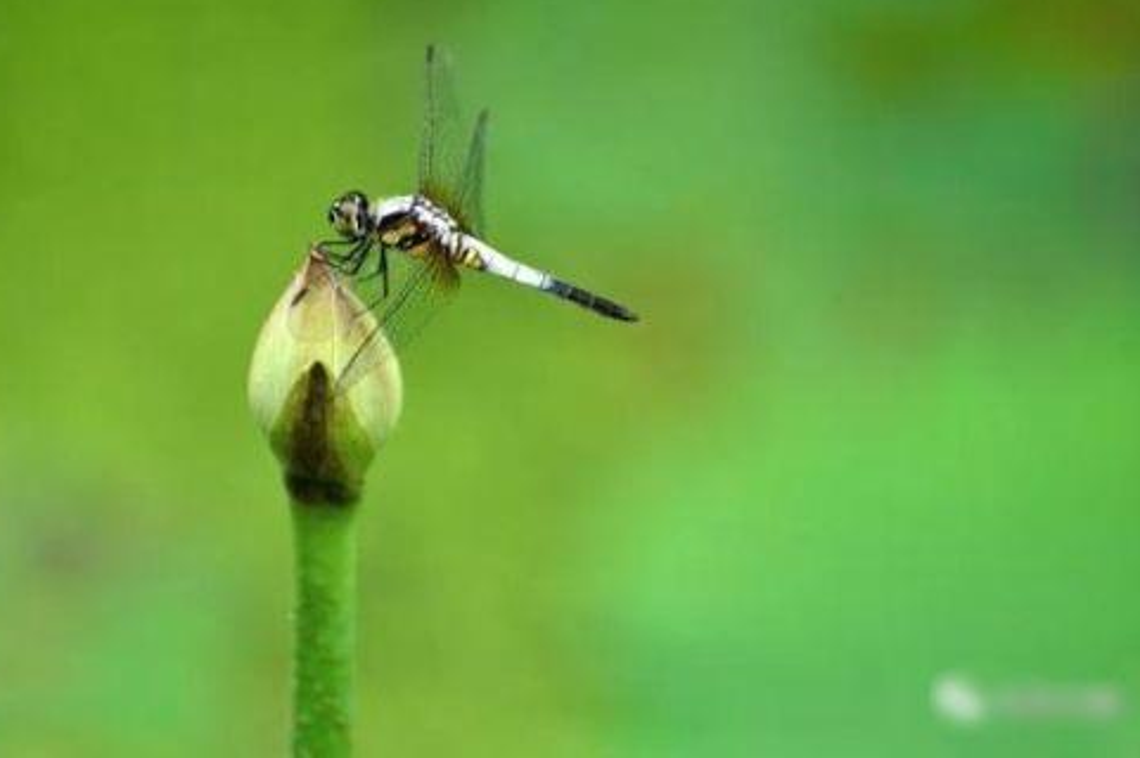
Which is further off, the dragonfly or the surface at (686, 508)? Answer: the surface at (686, 508)
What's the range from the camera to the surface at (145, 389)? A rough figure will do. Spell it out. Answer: fifty-six centimetres
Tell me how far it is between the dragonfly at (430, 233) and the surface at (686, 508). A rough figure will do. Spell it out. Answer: ten centimetres
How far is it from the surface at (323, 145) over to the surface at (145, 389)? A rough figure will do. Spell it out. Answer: six centimetres
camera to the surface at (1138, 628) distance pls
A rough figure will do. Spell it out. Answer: fifty-four centimetres
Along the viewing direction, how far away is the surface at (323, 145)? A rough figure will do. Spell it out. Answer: fifty-nine centimetres
